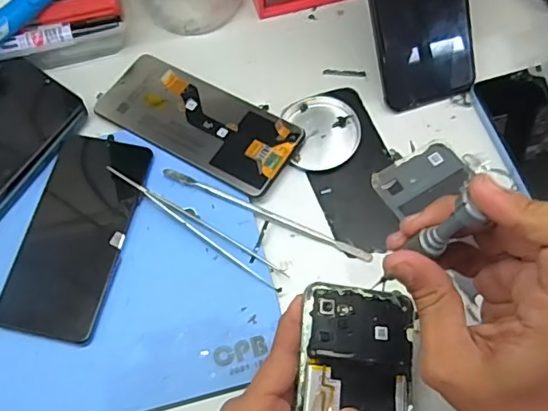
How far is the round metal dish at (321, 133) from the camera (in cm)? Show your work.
Opposite edges: (282, 119), (359, 119)
True size across the view ≈ 6.1 cm
Apparent size = 359 − 282 = 77 px
Focal length ≈ 510 px
Distance = focal length × true size / apparent size = 510 × 6.1 / 77 = 40.4 cm
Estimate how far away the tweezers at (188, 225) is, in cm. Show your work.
Opposite edges: (110, 166), (275, 290)
True size across the view ≈ 15.2 cm
Apparent size = √((275 − 110)² + (290 − 166)²) = 206 px
Distance = focal length × true size / apparent size = 510 × 15.2 / 206 = 37.6 cm
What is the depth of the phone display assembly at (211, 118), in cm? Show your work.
Opposite edges: (118, 80), (284, 168)
True size across the view ≈ 15.2 cm
Apparent size = √((284 − 118)² + (168 − 80)²) = 188 px
Distance = focal length × true size / apparent size = 510 × 15.2 / 188 = 41.2 cm
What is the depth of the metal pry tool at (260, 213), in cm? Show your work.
Opposite edges: (164, 172), (373, 261)
True size across the view ≈ 17.1 cm
Apparent size = √((373 − 164)² + (261 − 172)²) = 227 px
Distance = focal length × true size / apparent size = 510 × 17.1 / 227 = 38.4 cm
